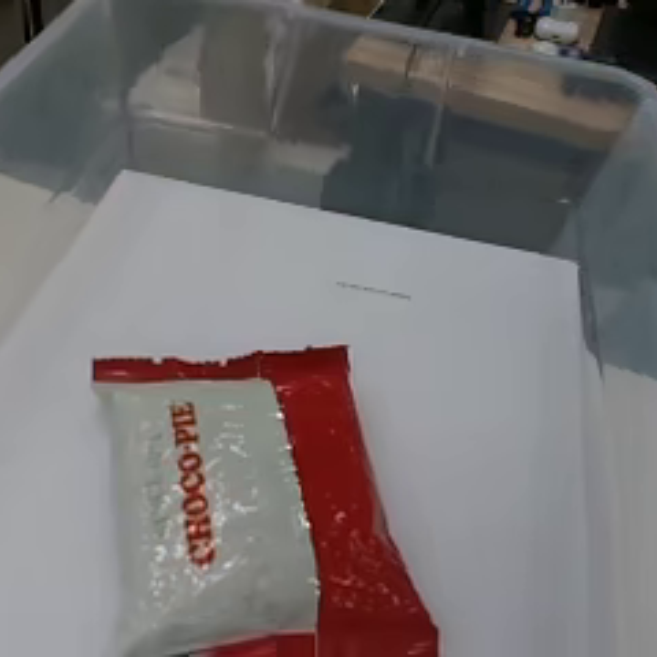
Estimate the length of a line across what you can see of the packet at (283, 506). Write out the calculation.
Physical size ~ 7.8 cm
Endpoints: (118, 515), (377, 502)
Apparent size = sqrt((377 - 118)**2 + (515 - 502)**2) = 259 px
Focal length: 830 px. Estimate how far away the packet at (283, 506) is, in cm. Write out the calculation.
Depth = focal length * physical size / apparent size = 830 * 7.8 / 259 = 25.0 cm
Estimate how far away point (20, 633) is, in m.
0.23
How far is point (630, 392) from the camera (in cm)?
29.7
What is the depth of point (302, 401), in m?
0.28
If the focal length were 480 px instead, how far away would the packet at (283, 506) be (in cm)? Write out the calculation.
Depth = focal length * physical size / apparent size = 480 * 7.8 / 259 = 14.5 cm
